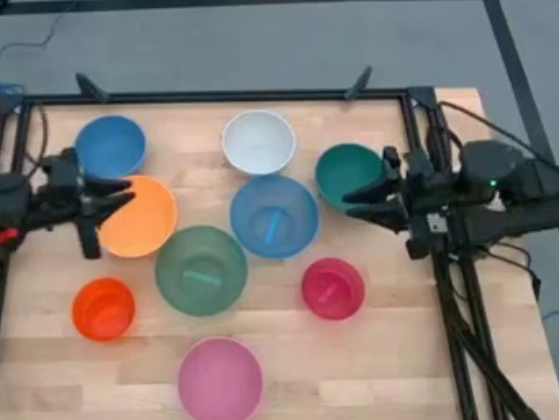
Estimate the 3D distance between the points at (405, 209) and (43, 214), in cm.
53.4
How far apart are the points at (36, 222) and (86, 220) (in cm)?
8.0
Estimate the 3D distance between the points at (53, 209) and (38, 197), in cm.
3.4
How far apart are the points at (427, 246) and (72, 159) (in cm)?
54.3
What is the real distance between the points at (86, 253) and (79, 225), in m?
0.043
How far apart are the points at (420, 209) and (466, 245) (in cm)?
21.9
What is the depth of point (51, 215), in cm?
78.6
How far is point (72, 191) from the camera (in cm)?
75.9
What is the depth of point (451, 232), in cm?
93.4
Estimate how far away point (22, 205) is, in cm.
72.2
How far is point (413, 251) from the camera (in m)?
0.722
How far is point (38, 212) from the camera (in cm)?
77.9
